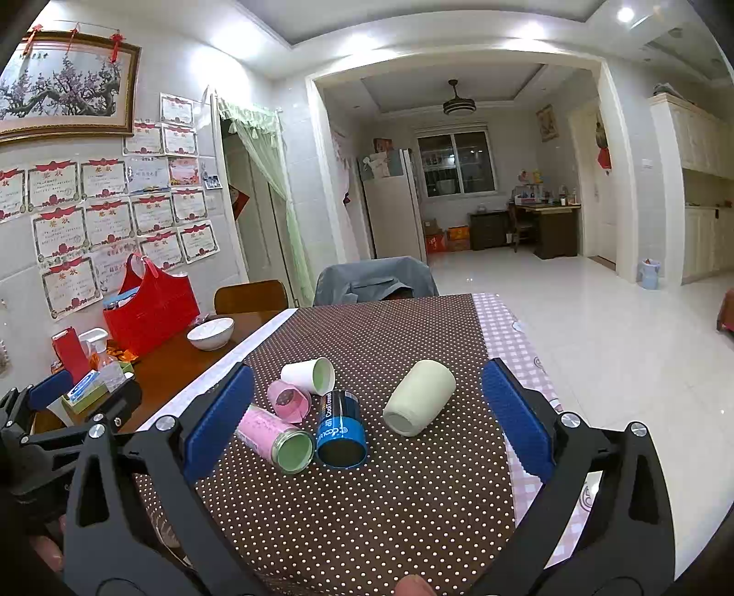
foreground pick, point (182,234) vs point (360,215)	Point (182,234)
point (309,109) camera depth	7 ft
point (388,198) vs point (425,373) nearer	Point (425,373)
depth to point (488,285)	9 ft
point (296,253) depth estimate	8 ft
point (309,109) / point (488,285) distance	8 ft
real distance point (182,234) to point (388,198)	10 ft
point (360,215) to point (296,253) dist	4 ft
